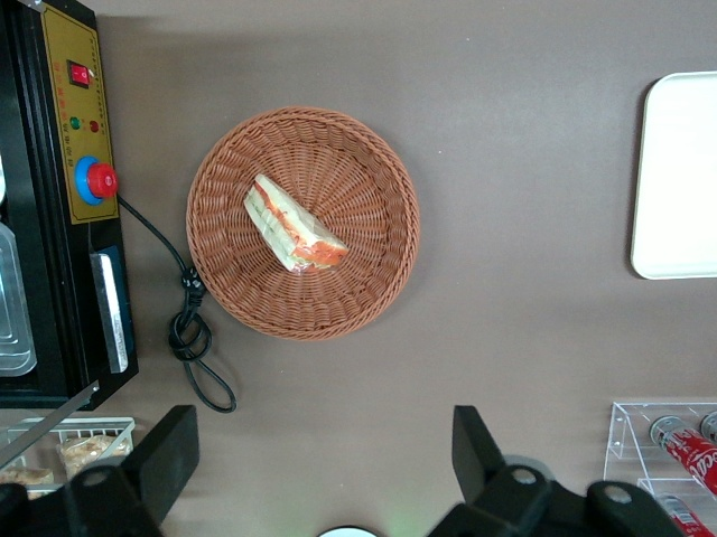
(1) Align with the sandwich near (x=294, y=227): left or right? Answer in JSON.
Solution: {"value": "left"}
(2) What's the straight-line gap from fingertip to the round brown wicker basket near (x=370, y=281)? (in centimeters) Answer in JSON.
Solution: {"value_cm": 43.0}
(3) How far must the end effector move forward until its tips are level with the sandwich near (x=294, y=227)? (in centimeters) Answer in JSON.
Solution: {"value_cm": 33.5}
